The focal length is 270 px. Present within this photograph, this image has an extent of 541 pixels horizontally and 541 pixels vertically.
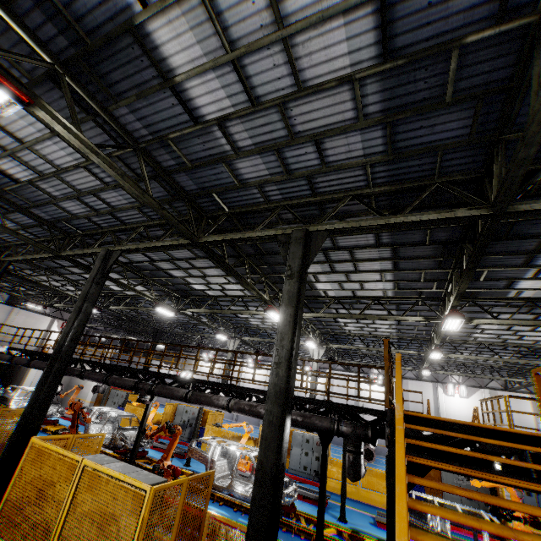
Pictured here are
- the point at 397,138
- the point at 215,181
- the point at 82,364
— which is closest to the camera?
the point at 397,138

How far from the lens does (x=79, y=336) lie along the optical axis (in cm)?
906

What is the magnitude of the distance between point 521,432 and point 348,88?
6.24 metres

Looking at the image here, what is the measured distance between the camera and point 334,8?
380cm

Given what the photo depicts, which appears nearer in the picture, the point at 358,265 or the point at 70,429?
the point at 358,265

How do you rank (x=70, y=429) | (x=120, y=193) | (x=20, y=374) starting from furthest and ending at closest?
(x=20, y=374)
(x=70, y=429)
(x=120, y=193)

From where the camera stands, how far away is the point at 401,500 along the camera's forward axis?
7.80 ft

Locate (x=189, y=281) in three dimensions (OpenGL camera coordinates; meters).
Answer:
(-4.67, -0.66, -15.66)

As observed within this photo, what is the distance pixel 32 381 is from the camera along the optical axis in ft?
74.1

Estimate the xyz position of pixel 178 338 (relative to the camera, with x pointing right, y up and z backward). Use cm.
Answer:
(-1309, -971, -3859)

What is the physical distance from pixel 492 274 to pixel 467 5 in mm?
8813

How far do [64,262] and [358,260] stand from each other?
16638 mm

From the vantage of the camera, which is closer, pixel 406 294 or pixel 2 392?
pixel 406 294

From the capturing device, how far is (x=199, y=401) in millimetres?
10625

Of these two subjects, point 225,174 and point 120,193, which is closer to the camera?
point 225,174

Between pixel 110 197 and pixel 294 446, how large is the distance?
16984 mm

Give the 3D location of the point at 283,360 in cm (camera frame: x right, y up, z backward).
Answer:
(27, -186, -557)

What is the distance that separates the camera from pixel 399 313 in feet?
48.5

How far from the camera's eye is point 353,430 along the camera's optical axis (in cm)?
817

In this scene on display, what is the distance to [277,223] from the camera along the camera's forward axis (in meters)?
8.82

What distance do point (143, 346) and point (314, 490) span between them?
3678 centimetres

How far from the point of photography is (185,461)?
15.0 metres

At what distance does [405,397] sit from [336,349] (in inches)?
417
